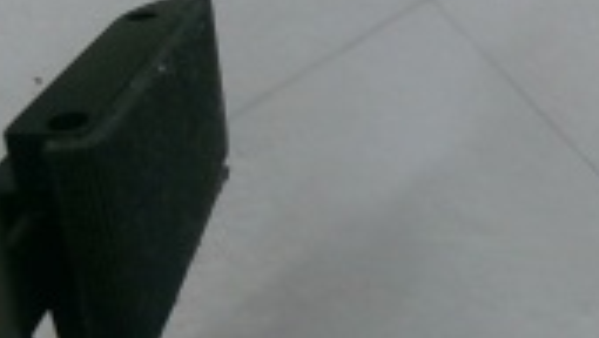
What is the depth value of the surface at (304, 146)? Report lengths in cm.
Around 15.5 cm

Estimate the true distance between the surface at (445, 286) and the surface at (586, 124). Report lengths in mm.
Around 46 mm

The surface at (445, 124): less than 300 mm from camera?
Yes

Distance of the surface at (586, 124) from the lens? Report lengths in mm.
Around 152 mm

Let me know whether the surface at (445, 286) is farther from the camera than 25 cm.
No

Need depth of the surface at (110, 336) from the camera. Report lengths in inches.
Around 3.5 in

